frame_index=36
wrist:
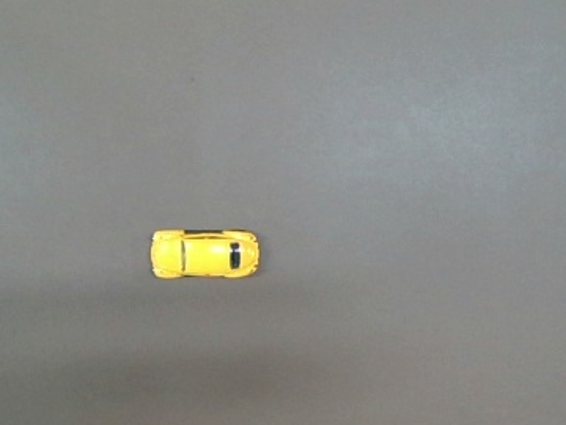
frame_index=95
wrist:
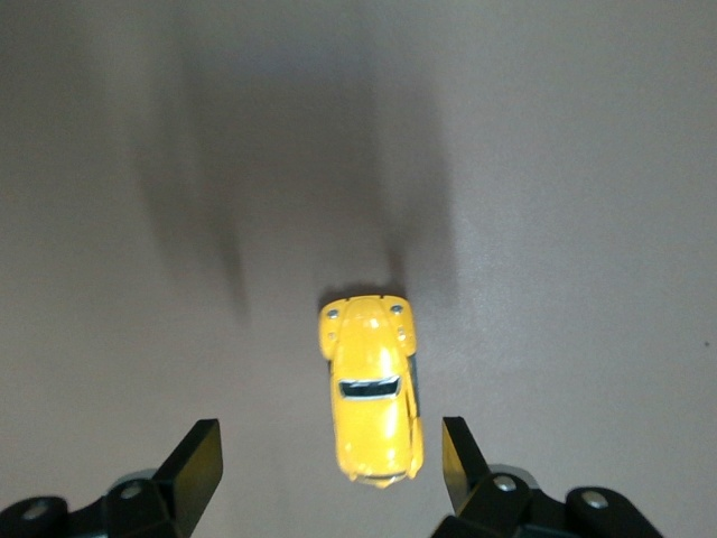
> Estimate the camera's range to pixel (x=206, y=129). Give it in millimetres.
194 mm
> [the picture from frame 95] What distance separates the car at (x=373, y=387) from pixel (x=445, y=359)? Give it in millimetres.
46 mm
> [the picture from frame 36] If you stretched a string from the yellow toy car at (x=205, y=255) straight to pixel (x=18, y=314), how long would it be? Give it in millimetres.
211 mm
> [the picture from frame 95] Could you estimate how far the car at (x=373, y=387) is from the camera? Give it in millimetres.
184 mm
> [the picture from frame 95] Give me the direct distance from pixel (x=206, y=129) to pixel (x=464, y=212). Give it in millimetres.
122 mm
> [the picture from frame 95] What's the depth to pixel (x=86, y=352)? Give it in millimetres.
222 mm
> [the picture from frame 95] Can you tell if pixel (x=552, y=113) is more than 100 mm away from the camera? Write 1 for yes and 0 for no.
1
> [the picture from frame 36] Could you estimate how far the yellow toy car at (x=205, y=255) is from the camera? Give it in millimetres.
582 mm
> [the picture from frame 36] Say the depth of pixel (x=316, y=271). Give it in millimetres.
605 mm
